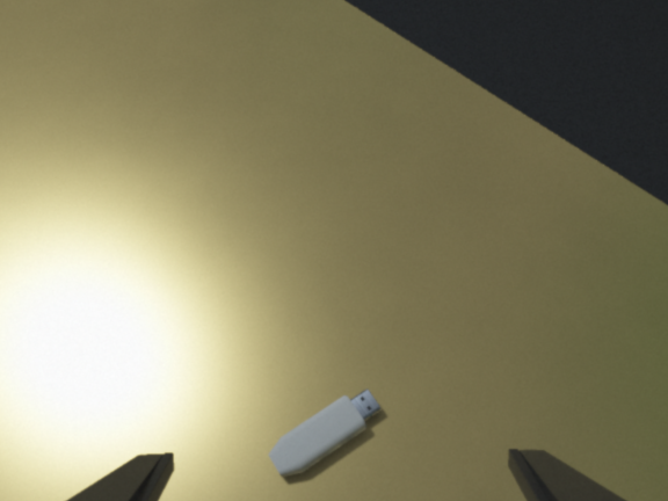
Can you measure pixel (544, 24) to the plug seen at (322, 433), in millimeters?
1656 mm.
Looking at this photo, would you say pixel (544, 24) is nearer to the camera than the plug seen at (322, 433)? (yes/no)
No.
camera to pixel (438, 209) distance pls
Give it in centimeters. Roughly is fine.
24 cm.
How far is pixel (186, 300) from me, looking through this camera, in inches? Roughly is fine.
9 in.
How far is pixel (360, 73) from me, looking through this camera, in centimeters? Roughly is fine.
28 cm.
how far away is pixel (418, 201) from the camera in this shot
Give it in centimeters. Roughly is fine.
25 cm.
